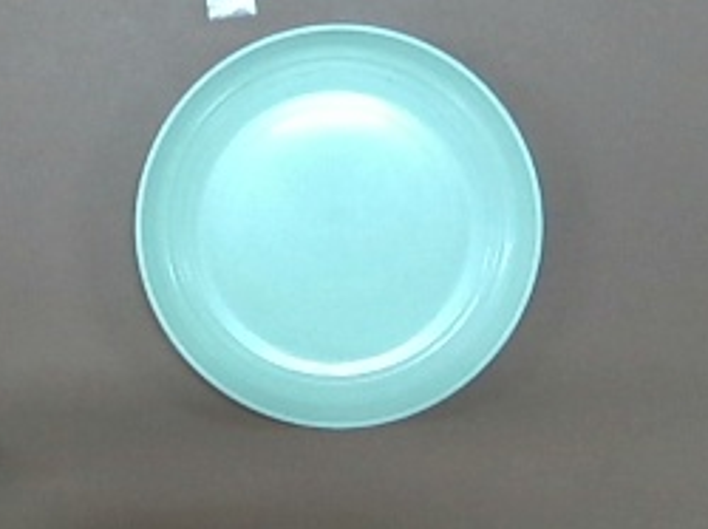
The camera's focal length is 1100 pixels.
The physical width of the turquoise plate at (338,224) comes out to 8 inches.
